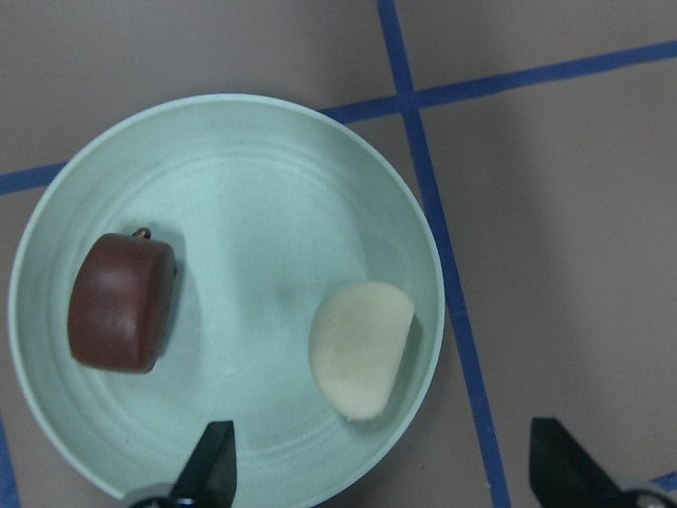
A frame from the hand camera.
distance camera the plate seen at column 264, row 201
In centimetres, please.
25.2 centimetres.

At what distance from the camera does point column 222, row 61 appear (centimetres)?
25.4 centimetres.

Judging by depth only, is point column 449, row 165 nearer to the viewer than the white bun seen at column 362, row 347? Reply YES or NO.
NO.

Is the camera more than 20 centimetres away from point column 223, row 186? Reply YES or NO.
YES.

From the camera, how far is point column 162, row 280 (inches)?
8.7 inches.

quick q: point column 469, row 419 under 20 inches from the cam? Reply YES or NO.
YES.

